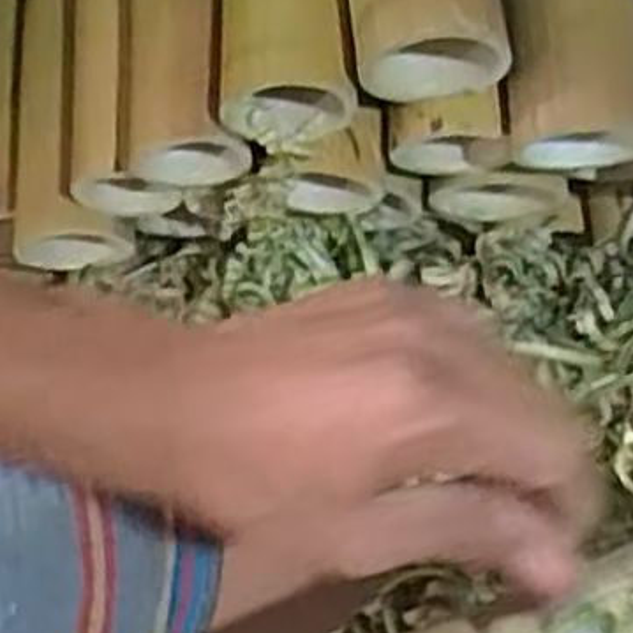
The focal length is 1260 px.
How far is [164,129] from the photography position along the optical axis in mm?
654

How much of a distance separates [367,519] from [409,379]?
0.145 ft

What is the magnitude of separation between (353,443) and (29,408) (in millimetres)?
90

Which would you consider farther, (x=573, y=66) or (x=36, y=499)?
(x=573, y=66)

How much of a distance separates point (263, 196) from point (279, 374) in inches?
12.97

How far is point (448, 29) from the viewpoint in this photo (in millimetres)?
582

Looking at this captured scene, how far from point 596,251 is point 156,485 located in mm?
446

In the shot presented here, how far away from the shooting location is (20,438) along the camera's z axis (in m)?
0.360

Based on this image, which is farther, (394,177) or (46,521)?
(394,177)

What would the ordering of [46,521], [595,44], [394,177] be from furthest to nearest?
[394,177], [595,44], [46,521]

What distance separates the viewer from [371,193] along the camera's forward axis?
681mm

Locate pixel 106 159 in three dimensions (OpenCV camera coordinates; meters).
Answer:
(-0.116, -0.087, 0.691)

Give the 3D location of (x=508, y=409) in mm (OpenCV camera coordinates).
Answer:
(52, 25, 348)

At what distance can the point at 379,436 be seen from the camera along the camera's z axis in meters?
0.343

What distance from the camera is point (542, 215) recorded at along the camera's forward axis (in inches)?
29.62

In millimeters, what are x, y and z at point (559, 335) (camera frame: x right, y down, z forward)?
(141, 10, 745)

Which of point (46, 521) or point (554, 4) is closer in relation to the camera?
point (46, 521)

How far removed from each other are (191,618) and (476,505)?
0.160 meters

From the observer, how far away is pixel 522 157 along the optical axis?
665 millimetres

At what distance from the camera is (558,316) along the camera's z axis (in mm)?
752

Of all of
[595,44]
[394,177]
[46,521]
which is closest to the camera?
[46,521]

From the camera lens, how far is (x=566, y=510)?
36.4 centimetres
